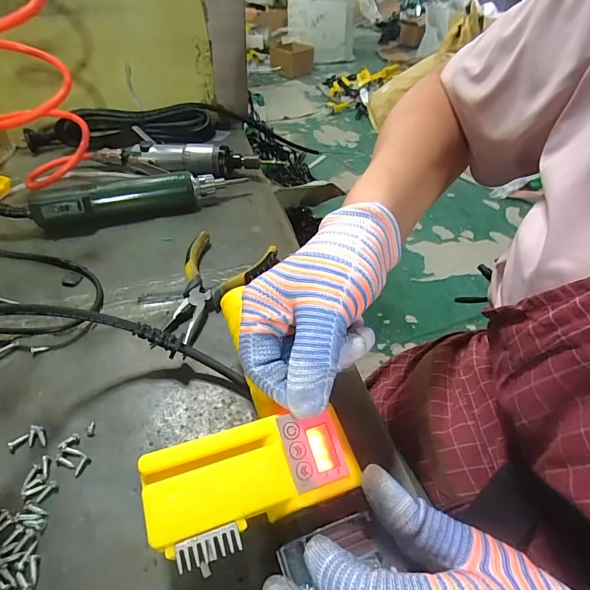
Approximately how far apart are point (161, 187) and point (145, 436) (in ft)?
0.979

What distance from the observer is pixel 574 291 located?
7.51 inches

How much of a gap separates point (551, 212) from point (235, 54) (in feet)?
1.854

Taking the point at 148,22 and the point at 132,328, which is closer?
the point at 132,328

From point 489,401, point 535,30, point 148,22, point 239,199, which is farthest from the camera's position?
point 148,22

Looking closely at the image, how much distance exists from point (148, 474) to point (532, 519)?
0.241 metres

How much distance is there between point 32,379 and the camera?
275mm

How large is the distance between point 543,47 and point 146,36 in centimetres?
52.5

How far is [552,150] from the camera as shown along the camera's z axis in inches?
9.08

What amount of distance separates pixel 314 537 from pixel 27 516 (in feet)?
0.570

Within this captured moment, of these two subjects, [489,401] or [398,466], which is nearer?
[398,466]

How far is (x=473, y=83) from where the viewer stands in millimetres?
281

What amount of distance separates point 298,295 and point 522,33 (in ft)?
0.698

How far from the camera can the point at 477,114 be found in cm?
28.0

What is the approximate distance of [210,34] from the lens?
57.2 cm

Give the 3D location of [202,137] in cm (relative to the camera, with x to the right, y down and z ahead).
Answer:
(-15.5, -25.6, 60.8)

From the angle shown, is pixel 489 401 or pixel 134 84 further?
pixel 134 84

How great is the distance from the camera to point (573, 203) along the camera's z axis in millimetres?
197

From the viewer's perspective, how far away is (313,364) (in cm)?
18.7

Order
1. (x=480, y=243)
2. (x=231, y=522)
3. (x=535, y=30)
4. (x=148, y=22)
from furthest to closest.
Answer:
(x=480, y=243)
(x=148, y=22)
(x=535, y=30)
(x=231, y=522)

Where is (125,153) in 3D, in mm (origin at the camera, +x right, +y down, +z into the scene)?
(-239, -197, 511)

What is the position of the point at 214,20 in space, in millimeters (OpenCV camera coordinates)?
(-123, -408, 563)

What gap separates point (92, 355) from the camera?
0.293 meters
